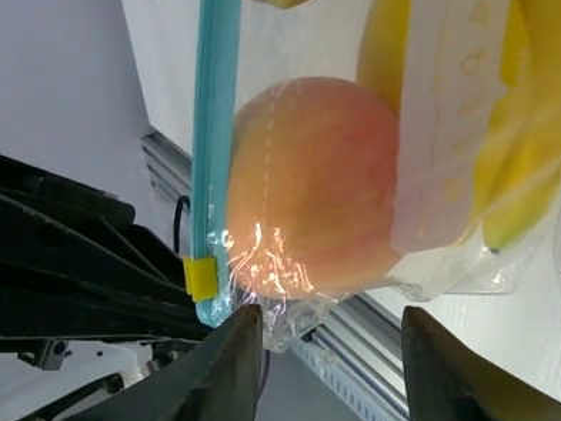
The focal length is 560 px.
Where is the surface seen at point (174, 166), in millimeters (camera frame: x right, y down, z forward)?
(-133, -56, 738)

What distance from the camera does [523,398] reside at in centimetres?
7.9

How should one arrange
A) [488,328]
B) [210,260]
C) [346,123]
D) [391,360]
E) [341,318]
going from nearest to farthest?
[346,123], [210,260], [488,328], [391,360], [341,318]

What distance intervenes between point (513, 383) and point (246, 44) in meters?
0.122

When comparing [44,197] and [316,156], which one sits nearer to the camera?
[316,156]

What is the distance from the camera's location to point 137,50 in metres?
0.706

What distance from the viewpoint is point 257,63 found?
17.1cm

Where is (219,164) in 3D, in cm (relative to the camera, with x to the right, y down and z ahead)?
(-1.9, -1.4, 18.1)

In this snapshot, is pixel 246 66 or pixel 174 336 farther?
pixel 174 336

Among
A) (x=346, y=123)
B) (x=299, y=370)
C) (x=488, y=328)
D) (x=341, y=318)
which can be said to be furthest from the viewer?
(x=299, y=370)

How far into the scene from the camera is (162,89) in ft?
2.250

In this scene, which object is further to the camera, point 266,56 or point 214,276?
point 214,276

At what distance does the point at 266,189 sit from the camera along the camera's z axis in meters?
0.175

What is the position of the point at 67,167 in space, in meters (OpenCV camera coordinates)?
(-0.284, -0.057, 0.787)

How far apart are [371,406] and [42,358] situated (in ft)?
1.212

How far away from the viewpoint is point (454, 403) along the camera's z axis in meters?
0.083

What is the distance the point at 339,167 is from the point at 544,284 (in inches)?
7.36

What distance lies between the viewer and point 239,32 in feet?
0.549

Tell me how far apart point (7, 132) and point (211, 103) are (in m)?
0.634

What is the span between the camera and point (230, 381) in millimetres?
108

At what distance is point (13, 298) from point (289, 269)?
0.088m

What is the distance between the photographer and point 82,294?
0.196m

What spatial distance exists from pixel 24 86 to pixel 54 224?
23.40 inches
